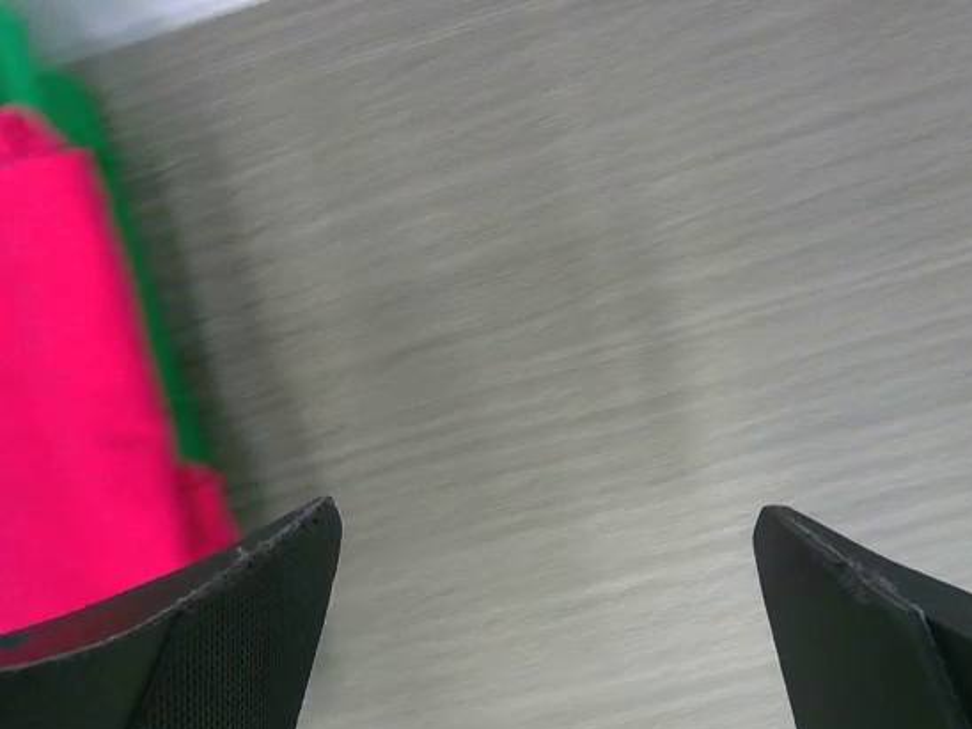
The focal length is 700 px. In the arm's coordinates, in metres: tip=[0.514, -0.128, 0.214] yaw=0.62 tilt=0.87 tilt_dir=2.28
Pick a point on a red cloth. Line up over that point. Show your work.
Red cloth: pixel (103, 513)
Where the gripper would land: (597, 461)
Error right in the image ≈ -0.196 m
Error up in the image ≈ -0.018 m
Image right, in the arm's axes = (cos(yaw), sin(yaw)) = (cos(0.62), sin(0.62)) = (0.814, 0.581)
Image up, in the arm's axes = (-sin(yaw), cos(yaw)) = (-0.581, 0.814)
Move = error right * image right + error up * image up = -0.196 * (0.814, 0.581) + (-0.018) * (-0.581, 0.814) = (-0.149, -0.129) m
New position = tip + move = (0.514, -0.128) + (-0.149, -0.129) = (0.365, -0.257) m
Distance to move = sqrt((-0.149)^2 + (-0.129)^2) = 0.197 m
Lined up already (within 0.02 m)? 0.197 >= 0.02, so no
